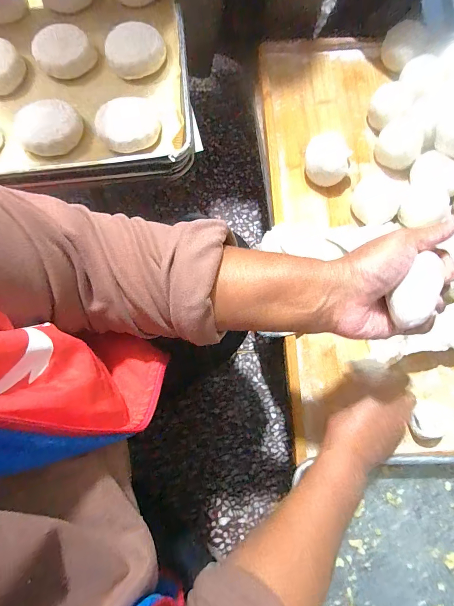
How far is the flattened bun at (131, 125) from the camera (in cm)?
44.6
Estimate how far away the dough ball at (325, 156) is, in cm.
50.7
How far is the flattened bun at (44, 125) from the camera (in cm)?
44.7
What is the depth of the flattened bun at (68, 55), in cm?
47.9
